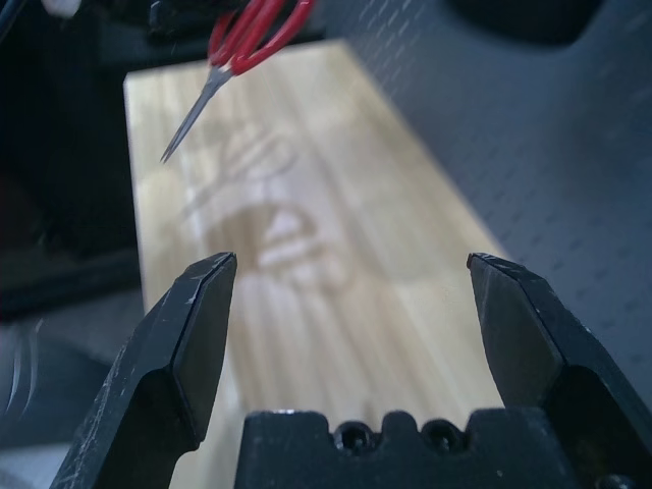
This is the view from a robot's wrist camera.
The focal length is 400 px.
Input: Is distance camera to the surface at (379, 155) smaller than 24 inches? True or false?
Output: True.
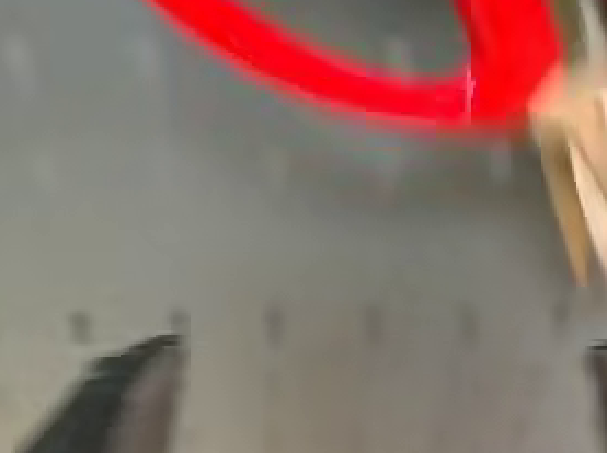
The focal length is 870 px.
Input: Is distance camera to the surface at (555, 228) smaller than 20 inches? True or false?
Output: True.
